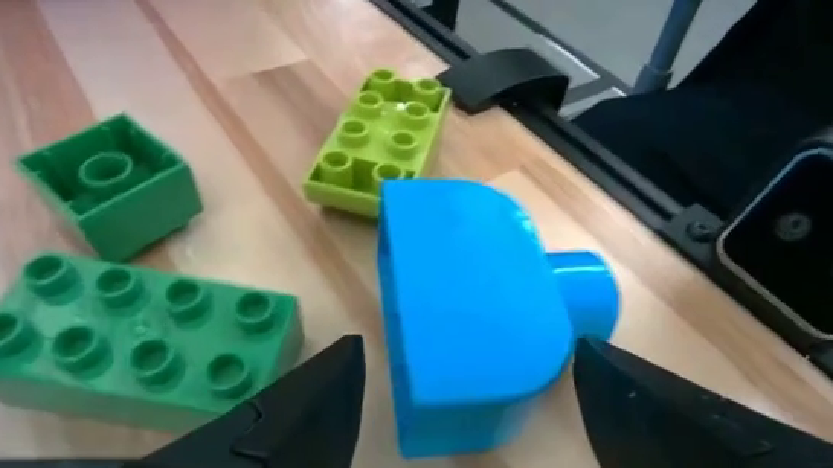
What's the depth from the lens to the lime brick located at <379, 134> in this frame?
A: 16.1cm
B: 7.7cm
A
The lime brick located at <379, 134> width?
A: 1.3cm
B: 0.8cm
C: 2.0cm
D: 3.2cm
D
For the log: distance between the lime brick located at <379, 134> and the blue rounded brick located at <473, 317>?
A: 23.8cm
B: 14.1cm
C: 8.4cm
C
